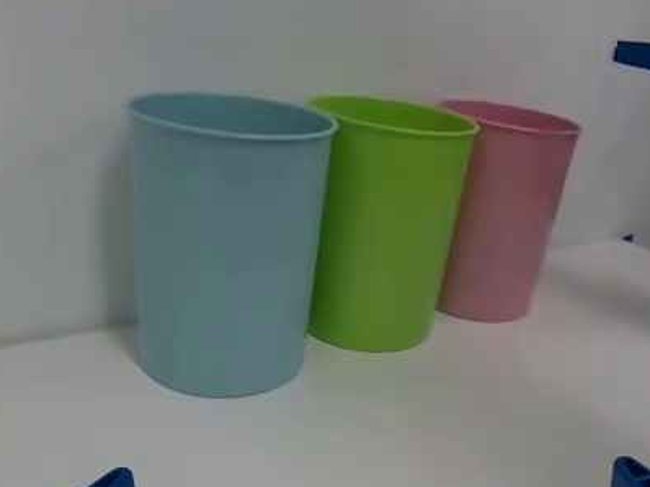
What distance is there between the pink bin at (x=516, y=175) and the lime green bin at (x=394, y=190)? Report lengths in inches. Tell me briefly. 6.0 inches or so.
Estimate the physical length of the light blue bin at (x=226, y=219) from the picture. Report lengths in inches. Answer in a sentence. That's around 9.9 inches.
What would you say the width of the light blue bin at (x=226, y=219) is? Report lengths in inches. Tell me briefly. Around 5.3 inches across.
Give the depth of the light blue bin at (x=226, y=219) relative to the camera. Report lengths in inches. Tell me briefly. Somewhere near 17.6 inches.
How far from the camera would you say the lime green bin at (x=394, y=190) is? Report lengths in inches. Tell me briefly. Roughly 21.1 inches.
